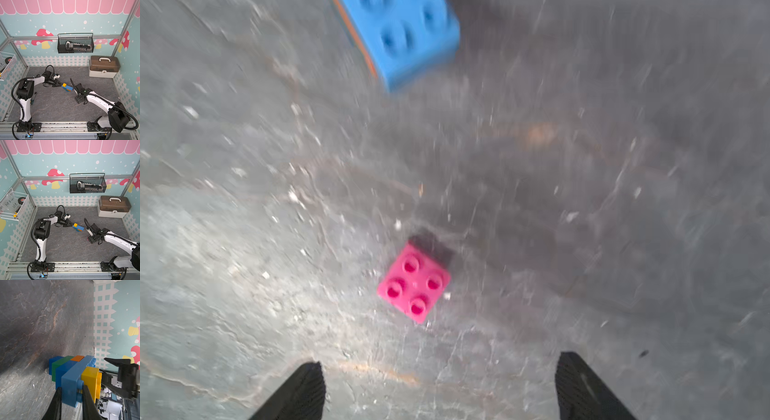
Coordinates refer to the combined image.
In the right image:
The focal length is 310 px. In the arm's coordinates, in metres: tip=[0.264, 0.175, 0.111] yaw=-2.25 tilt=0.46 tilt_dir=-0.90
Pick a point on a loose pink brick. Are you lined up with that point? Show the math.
Loose pink brick: at (414, 283)
Where the gripper would land: (420, 305)
Error right in the picture ≈ -0.004 m
Error up in the picture ≈ 0.011 m
Picture right, in the arm's axes = (cos(yaw), sin(yaw)) = (cos(-2.25), sin(-2.25)) = (-0.628, -0.778)
Picture up, in the arm's axes = (-sin(yaw), cos(yaw)) = (0.778, -0.628)
Move = error right × picture right + error up × picture up = -0.004 × (-0.628, -0.778) + 0.011 × (0.778, -0.628) = (0.011, -0.004) m
Target = tip + move = (0.264, 0.175) + (0.011, -0.004) = (0.275, 0.171) m
Length of the move = √(0.011² + (-0.004)²) = 0.012 m
Lined up (within 0.02 m)? 0.012 < 0.02, so yes
